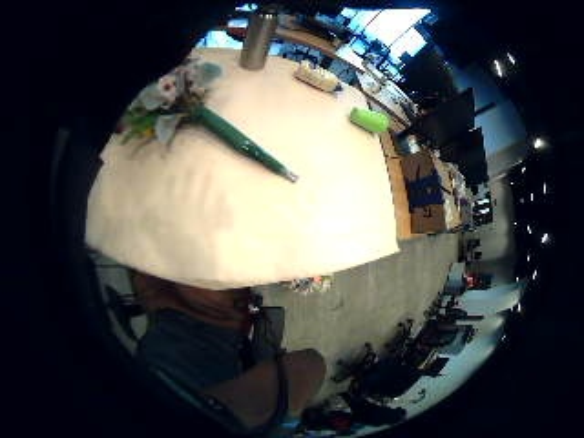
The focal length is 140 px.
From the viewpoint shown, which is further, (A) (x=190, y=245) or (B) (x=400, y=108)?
(B) (x=400, y=108)

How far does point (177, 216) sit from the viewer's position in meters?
0.222

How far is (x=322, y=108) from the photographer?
434mm

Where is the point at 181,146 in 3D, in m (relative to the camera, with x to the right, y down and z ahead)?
(-0.251, -0.117, 0.247)

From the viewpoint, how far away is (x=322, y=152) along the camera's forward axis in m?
0.386

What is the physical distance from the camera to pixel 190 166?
0.249m

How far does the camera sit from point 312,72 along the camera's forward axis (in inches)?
15.49

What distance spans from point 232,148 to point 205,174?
0.084 meters

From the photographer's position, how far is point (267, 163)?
300 mm

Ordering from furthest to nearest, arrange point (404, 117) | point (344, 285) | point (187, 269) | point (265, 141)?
point (344, 285), point (404, 117), point (265, 141), point (187, 269)

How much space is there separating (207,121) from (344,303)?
1551 millimetres

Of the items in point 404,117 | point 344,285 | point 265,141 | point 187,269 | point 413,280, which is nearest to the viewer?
point 187,269

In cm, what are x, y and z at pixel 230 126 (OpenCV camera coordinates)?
(-14.0, -16.0, 27.1)

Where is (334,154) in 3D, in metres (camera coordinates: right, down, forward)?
(0.120, -0.136, 0.403)

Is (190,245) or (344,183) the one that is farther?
(344,183)

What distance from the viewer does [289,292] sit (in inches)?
36.81

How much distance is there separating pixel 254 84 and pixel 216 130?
0.777 ft

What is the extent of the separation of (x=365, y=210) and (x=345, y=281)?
102.3 centimetres

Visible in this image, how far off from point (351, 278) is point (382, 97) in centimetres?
148.6

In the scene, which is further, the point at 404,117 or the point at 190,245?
the point at 404,117

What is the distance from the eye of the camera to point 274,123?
0.349 metres

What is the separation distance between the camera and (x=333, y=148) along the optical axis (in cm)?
40.6

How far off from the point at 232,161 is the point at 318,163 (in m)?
0.218
